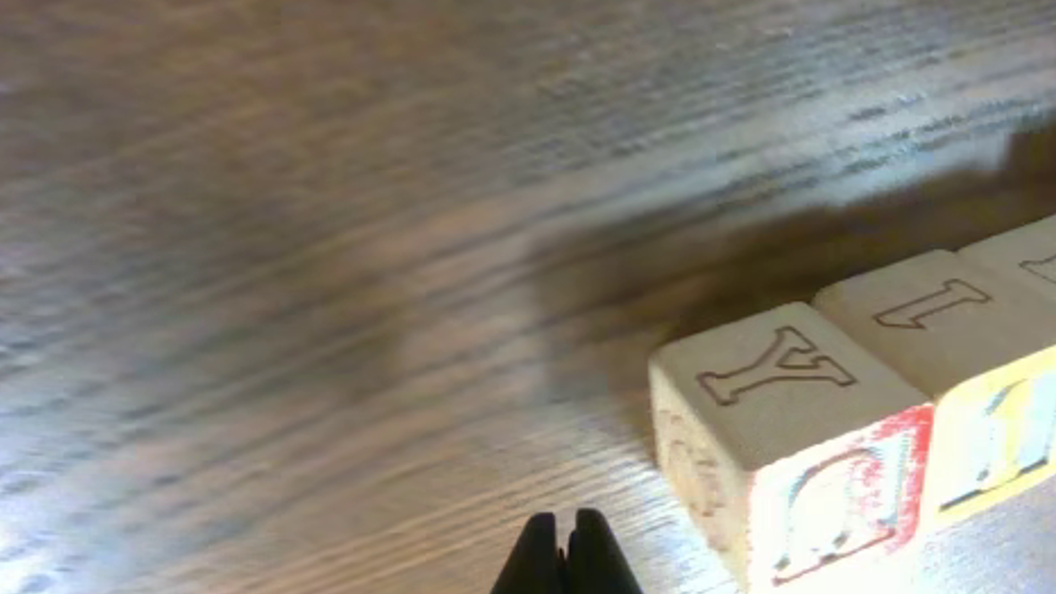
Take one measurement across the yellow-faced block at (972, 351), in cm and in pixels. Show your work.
True span ≈ 4.1 cm
Edge pixels: (924, 255), (1037, 482)
Apparent span = √((1037 - 924)² + (482 - 255)²) = 254 px
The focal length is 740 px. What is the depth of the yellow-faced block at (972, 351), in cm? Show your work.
Depth = focal length × true span / apparent span = 740 × 4.1 / 254 = 11.9 cm
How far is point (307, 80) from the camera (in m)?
0.08
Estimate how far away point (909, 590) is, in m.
0.18
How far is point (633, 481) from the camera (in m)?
0.13
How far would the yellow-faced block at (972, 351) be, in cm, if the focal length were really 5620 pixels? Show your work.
Depth = focal length × true span / apparent span = 5620 × 4.1 / 254 = 90.7 cm
